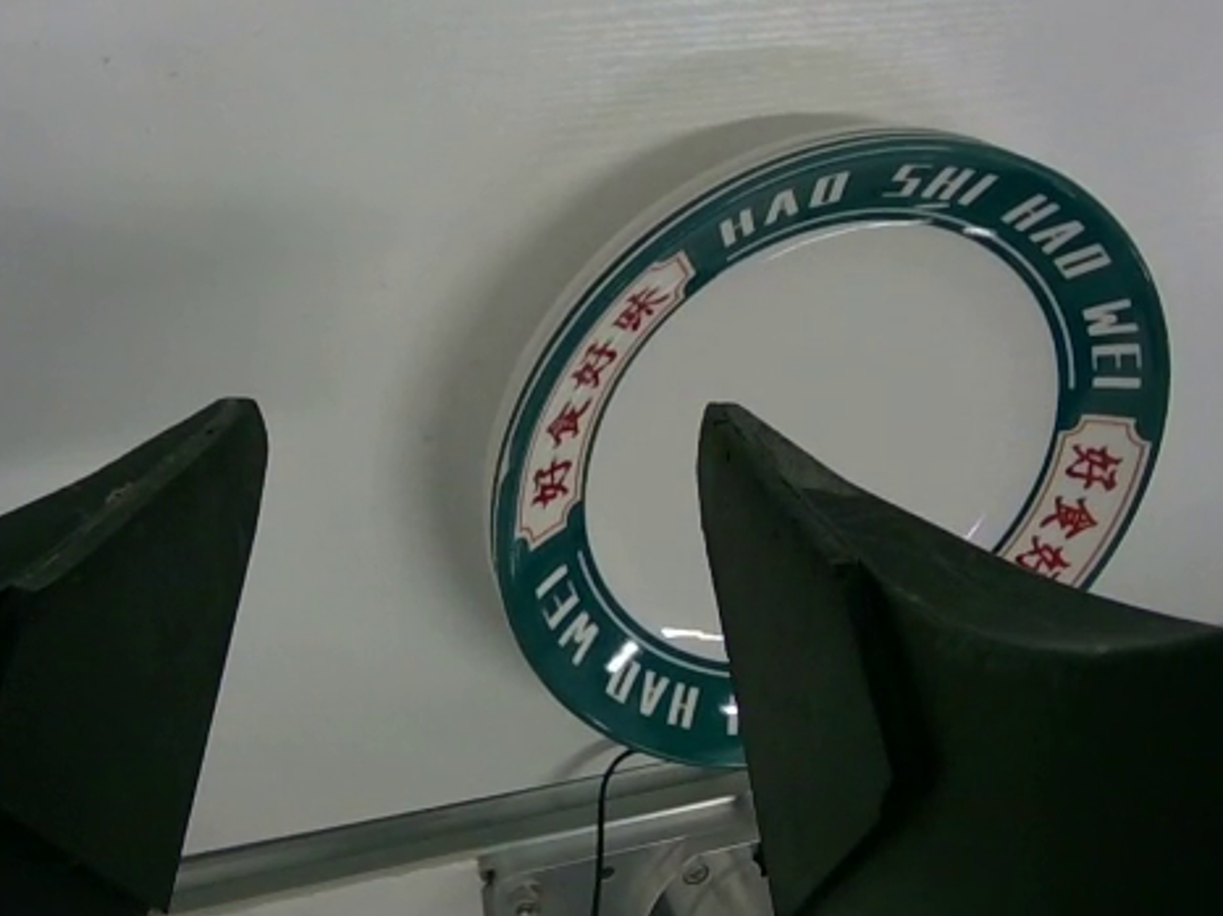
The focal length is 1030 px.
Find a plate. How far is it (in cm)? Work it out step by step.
Position in the image: (919, 300)
Endpoints: (499, 582), (1141, 256)
Apparent size = sqrt((1141 - 499)**2 + (582 - 256)**2) = 720 px
True size ~ 18.4 cm
Depth = focal length * true size / apparent size = 1030 * 18.4 / 720 = 26.3 cm
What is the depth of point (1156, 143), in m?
0.290
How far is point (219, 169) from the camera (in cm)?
23.5
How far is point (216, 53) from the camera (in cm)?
22.6
